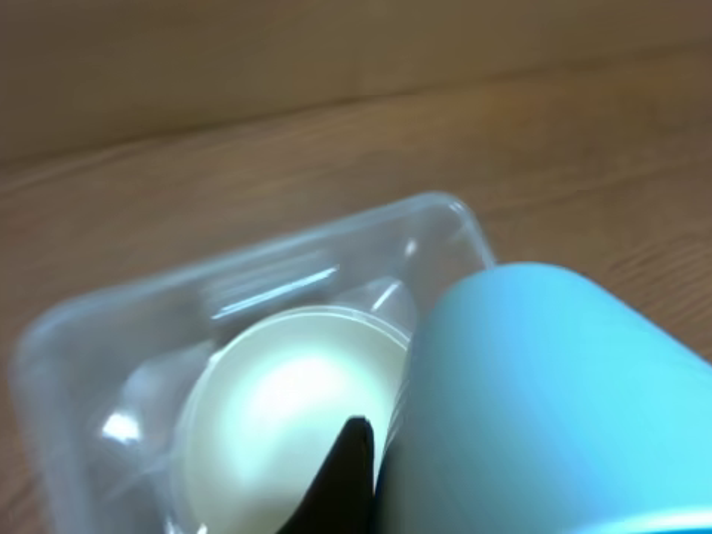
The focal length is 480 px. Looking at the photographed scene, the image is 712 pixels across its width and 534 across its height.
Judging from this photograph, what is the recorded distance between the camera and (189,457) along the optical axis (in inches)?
12.01

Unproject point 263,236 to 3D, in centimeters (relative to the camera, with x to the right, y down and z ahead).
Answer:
(-8.3, -2.8, 44.6)

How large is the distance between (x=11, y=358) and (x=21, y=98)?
0.190m

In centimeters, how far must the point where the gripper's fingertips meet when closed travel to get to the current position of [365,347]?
24.7

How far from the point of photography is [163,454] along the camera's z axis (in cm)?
36.8

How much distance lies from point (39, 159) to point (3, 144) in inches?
1.70

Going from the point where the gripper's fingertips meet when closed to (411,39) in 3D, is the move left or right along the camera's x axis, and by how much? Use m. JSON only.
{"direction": "right", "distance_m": 0.046}

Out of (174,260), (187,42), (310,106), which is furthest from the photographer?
(310,106)

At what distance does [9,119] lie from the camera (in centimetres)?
36.9

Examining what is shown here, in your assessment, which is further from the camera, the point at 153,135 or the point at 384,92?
the point at 384,92

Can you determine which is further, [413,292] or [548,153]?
[548,153]

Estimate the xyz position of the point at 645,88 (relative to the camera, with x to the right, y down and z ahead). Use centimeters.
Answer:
(38.6, -23.8, 61.2)

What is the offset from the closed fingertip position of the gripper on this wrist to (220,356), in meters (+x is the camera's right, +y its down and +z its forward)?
(-0.095, 0.025, 0.230)

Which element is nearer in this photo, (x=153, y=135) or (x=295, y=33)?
(x=295, y=33)

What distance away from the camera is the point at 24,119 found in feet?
1.227

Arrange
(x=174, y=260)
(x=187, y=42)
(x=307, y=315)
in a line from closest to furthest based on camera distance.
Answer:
(x=307, y=315) < (x=187, y=42) < (x=174, y=260)

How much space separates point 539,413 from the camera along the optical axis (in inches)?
2.50

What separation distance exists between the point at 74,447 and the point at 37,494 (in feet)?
0.454

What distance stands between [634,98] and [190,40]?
54.2 centimetres

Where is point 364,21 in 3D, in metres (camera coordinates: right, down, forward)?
(0.007, -0.205, 0.402)

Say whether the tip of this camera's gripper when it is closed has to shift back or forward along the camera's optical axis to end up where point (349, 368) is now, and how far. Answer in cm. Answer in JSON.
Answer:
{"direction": "forward", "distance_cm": 26.3}

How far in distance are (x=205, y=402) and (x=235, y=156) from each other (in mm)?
244

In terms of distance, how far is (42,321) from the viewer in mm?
259

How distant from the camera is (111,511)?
29.3cm

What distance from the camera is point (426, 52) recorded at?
1.532 ft

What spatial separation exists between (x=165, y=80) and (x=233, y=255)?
7.11 inches

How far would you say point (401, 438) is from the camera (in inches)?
3.21
